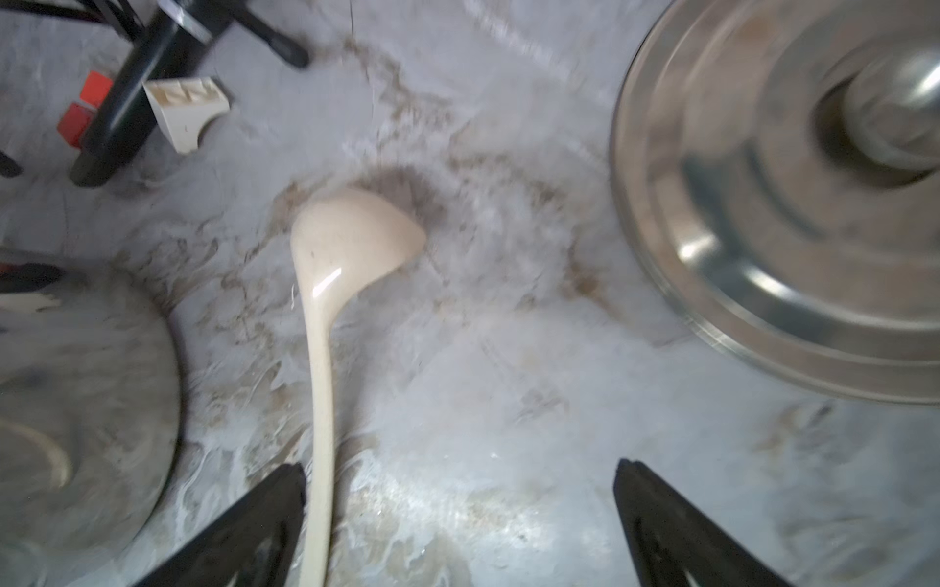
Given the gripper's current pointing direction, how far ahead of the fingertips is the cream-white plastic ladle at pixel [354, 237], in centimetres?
About 12 centimetres, forward only.

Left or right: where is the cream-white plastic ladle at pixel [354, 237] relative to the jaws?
I'm going with left.

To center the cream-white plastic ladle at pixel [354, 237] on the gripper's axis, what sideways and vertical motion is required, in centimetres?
Shift 7 centimetres to the left and 3 centimetres up.

